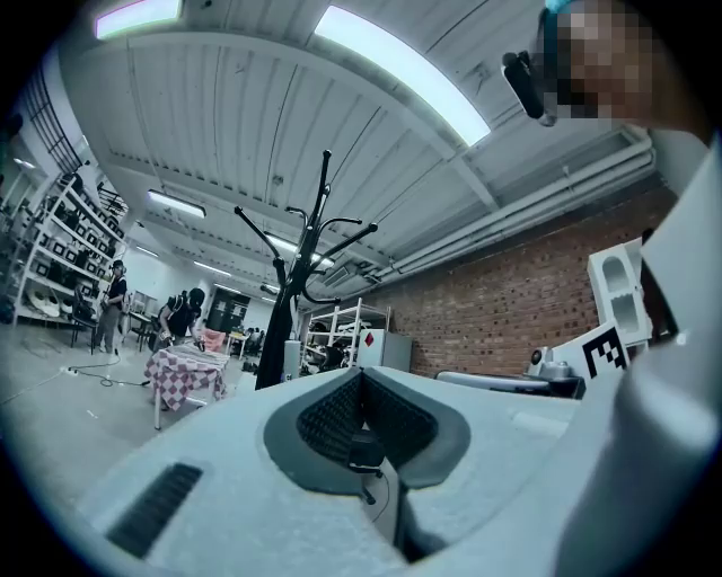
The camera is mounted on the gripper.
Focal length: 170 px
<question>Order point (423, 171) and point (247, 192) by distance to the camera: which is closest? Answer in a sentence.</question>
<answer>Point (423, 171) is closer.</answer>
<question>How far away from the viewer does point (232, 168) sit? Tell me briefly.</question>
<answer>Maybe 1.61 m.</answer>
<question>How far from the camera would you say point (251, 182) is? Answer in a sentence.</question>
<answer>It's 1.83 m away.</answer>
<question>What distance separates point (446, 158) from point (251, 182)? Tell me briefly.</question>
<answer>Just about 2.29 m.</answer>
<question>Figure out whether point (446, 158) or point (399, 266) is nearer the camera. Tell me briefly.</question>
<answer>point (446, 158)</answer>
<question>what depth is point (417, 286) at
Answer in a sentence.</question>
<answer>I'd estimate 2.62 m.</answer>
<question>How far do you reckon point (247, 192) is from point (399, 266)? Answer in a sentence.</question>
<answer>It comes to 2.51 m.</answer>
